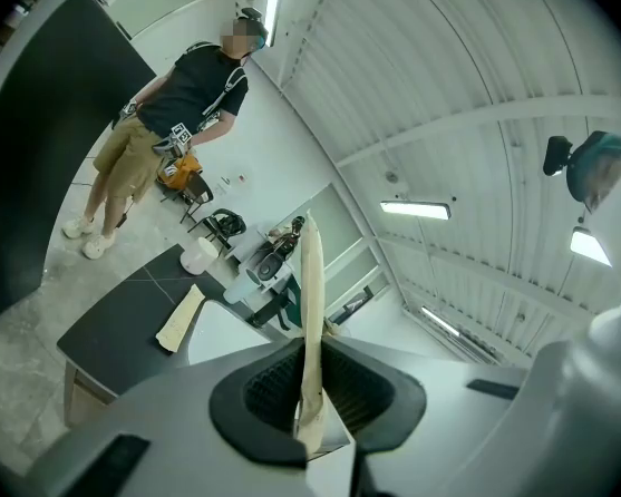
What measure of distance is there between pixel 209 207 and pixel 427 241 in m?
3.680

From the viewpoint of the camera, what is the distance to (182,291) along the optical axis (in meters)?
0.363

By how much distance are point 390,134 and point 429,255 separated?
1.941 m

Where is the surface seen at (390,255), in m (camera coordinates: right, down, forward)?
(1.991, 0.169, 3.977)

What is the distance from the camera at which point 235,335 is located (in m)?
0.436

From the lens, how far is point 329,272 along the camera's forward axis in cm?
387.0

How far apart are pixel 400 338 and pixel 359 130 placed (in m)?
5.170

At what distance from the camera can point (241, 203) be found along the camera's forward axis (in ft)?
9.347

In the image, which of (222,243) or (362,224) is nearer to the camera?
(222,243)

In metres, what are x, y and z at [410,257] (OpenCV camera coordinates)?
(2.175, 0.192, 3.367)

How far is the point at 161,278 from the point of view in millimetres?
324

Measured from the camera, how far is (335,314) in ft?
14.430

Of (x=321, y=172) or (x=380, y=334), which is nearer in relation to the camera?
(x=321, y=172)

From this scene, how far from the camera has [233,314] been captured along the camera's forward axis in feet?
1.632

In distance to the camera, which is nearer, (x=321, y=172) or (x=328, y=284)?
(x=321, y=172)

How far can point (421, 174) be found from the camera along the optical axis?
71.76 inches

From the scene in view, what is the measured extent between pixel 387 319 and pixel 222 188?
5403 mm
